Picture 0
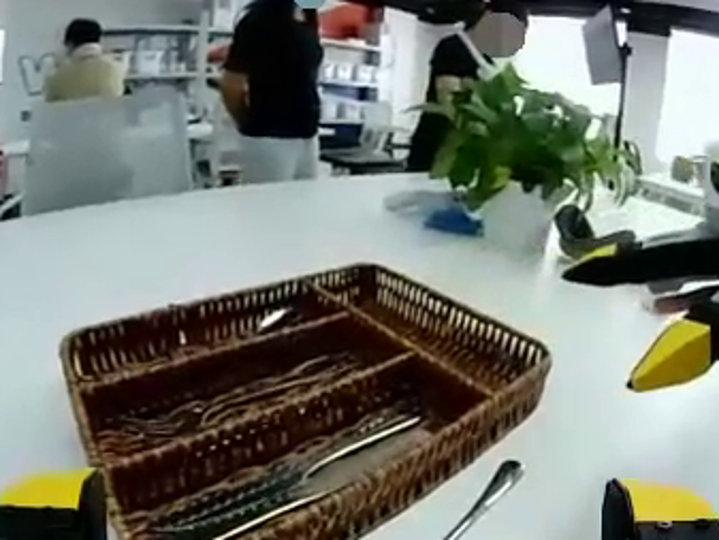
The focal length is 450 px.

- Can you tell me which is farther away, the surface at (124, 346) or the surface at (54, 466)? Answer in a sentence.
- It's the surface at (124, 346).
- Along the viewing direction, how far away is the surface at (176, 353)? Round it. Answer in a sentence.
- It's roughly 15 in from the lens.
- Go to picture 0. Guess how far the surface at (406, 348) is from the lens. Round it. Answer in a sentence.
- The depth is 15 in.
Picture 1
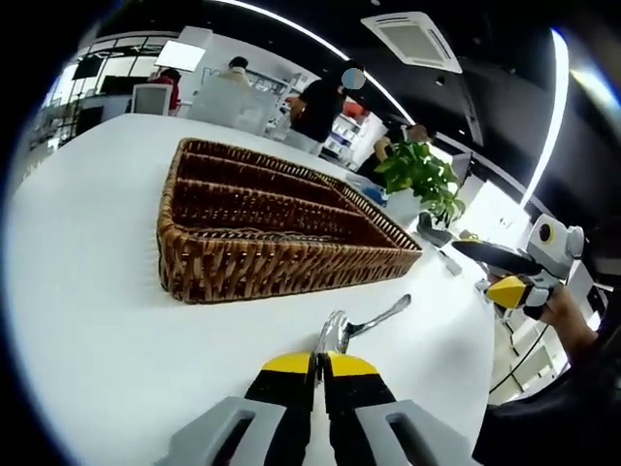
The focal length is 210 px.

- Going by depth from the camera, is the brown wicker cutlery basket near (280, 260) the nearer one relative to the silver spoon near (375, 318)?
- yes
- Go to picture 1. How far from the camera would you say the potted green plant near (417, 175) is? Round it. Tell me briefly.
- Looks like 25 in.
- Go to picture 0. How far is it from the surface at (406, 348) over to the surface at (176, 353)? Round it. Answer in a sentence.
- That's roughly 8 in.
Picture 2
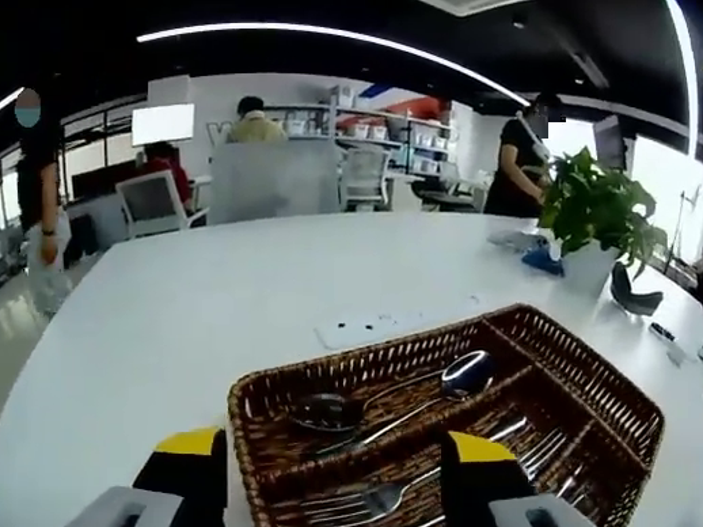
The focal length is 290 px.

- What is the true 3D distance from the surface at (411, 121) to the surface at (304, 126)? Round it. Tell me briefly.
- Roughly 70 in in a straight line.
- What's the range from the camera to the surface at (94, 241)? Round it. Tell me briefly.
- Looks like 94 in.
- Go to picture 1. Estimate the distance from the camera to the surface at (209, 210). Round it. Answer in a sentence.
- The surface at (209, 210) sits about 7 in away.
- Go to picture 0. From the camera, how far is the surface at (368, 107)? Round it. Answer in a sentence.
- The surface at (368, 107) sits about 207 in away.
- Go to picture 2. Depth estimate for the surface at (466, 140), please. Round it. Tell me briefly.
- Maybe 198 in.
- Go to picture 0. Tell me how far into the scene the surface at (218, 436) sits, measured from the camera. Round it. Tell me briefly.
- 10 in from the camera.
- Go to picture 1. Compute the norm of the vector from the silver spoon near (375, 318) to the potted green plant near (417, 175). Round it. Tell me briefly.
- Close to 24 in.
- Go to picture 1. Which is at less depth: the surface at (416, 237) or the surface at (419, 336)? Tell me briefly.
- The surface at (419, 336), by the look of it.
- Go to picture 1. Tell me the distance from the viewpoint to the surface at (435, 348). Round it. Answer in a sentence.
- The camera is 8 in from the surface at (435, 348).
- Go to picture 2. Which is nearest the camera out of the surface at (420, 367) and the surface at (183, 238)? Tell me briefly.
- The surface at (420, 367), by the look of it.
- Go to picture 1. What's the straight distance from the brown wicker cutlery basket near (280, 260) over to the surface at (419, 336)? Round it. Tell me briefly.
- Estimated: 7 in.
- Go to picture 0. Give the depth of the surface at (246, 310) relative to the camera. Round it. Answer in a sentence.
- The surface at (246, 310) sits about 17 in away.
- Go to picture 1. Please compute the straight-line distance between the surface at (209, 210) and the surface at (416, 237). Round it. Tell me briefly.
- Just about 26 in.
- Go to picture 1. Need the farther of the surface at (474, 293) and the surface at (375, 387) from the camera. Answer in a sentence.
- That's the surface at (474, 293).
